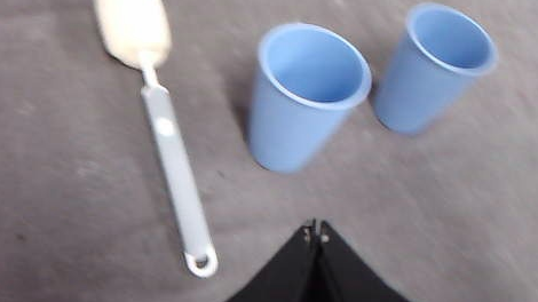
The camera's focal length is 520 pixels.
1. What's the approach distance from the fingertips to the grey handle located at [200, 259]? No need to be exact. Write numbers in words.
two hundred five millimetres
2. Should the end effector go left or right so it's aligned with the grey handle located at [200, 259]?
left
3. Where does the cup located at [313, 77] sit laterally compared with the fingertips? No need to be exact. Write numbers in words.
left by two millimetres
4. How far must the end effector move forward until its tips are level with the cup located at [313, 77]? No need to be exact. Write numbers in words.
three hundred eight millimetres
5. For alignment with the grey handle located at [200, 259], how much vertical motion in the tool frame does the gripper need? No need to be exact. Write numbers in words.
down by one hundred forty-four millimetres
